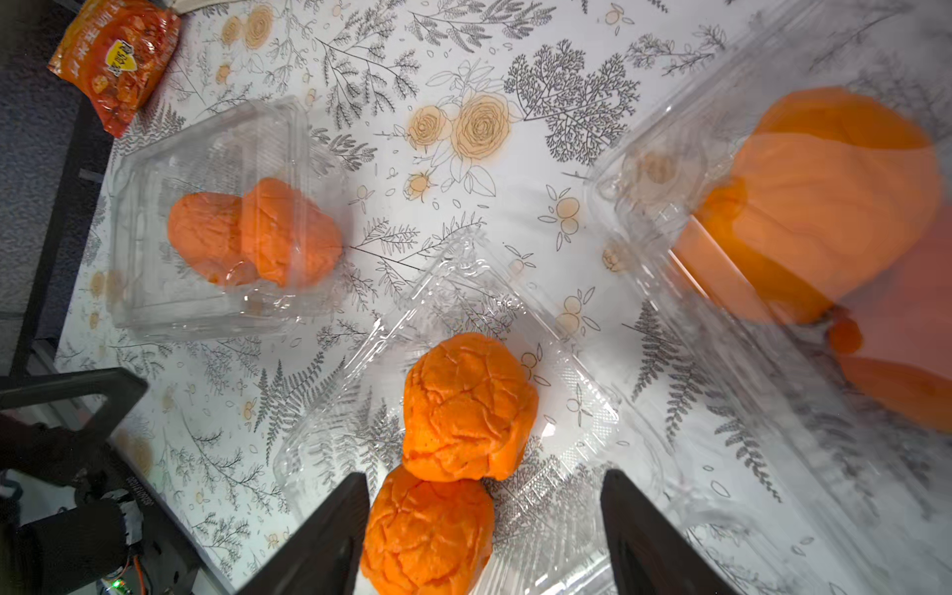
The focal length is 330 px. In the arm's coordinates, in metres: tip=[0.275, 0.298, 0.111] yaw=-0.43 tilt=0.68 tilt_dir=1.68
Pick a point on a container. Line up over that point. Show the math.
Container: at (259, 273)
Spot straight below the gripper: (534, 433)
Error right in the picture ≈ -0.175 m
Error up in the picture ≈ 0.077 m
Picture right, in the arm's axes = (cos(yaw), sin(yaw)) = (cos(-0.43), sin(-0.43)) = (0.909, -0.417)
Picture up, in the arm's axes = (-sin(yaw), cos(yaw)) = (0.417, 0.909)
Move = error right · picture right + error up · picture up = -0.175 · (0.909, -0.417) + 0.077 · (0.417, 0.909) = (-0.127, 0.143) m
Target = tip + move = (0.275, 0.298) + (-0.127, 0.143) = (0.148, 0.441) m
Distance to move = √((-0.127)² + 0.143²) = 0.191 m
Lined up to begin with (within 0.02 m)? 0.191 ≥ 0.02, so no
